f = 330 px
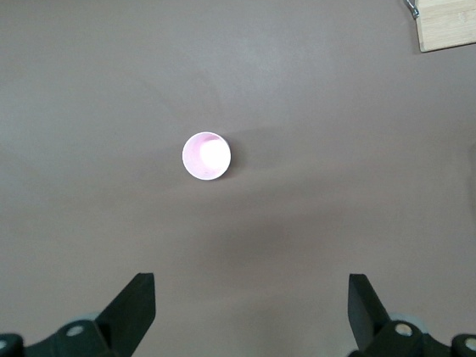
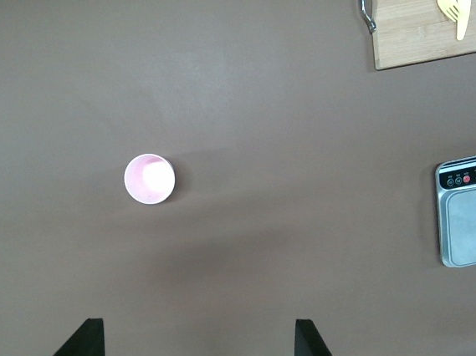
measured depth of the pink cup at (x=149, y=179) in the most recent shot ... 22 inches.
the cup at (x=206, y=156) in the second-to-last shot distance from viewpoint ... 23 inches.
